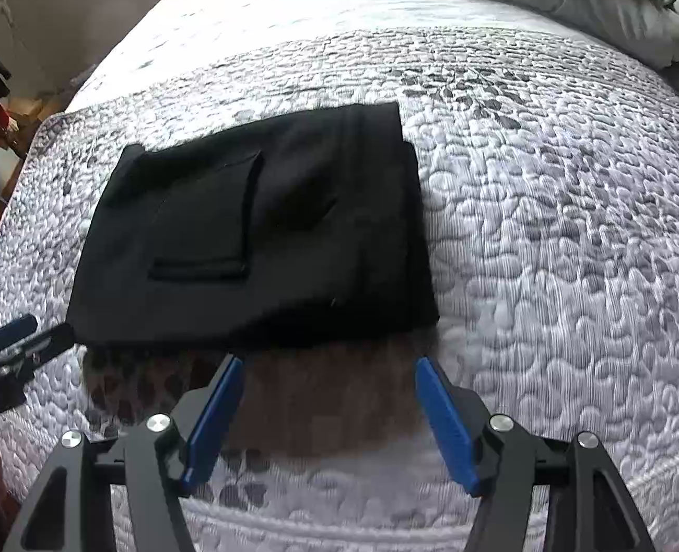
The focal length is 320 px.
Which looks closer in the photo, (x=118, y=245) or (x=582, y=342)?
(x=582, y=342)

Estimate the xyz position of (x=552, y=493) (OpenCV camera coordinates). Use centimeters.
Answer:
(6.1, 6.1, 5.9)

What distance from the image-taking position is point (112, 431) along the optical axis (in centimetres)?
20.4

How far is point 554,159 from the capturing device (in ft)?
0.791

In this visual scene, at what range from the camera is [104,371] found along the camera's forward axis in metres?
0.225

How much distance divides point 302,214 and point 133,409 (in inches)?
8.28

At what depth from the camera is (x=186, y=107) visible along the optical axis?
387mm

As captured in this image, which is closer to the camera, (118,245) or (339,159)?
(339,159)

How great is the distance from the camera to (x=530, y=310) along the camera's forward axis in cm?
19.4

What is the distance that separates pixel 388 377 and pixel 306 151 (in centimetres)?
15.7

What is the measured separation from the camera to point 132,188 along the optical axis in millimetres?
249

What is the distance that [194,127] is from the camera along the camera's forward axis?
35.1cm

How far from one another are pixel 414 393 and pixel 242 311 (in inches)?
4.66

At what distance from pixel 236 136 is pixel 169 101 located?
31.8cm

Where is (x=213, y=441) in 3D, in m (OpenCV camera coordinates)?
(-0.036, 0.048, 0.079)

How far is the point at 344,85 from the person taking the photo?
0.338 metres

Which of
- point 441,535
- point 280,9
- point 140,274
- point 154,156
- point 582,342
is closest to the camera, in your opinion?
point 441,535

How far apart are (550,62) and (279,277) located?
1.589 ft

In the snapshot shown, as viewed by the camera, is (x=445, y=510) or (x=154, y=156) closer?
(x=445, y=510)

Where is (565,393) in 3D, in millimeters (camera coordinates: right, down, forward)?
(156, 79, 168)

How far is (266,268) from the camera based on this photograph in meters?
0.188

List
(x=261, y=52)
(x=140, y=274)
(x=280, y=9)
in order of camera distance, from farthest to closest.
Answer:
(x=280, y=9), (x=261, y=52), (x=140, y=274)

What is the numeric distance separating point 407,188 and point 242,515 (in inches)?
9.60
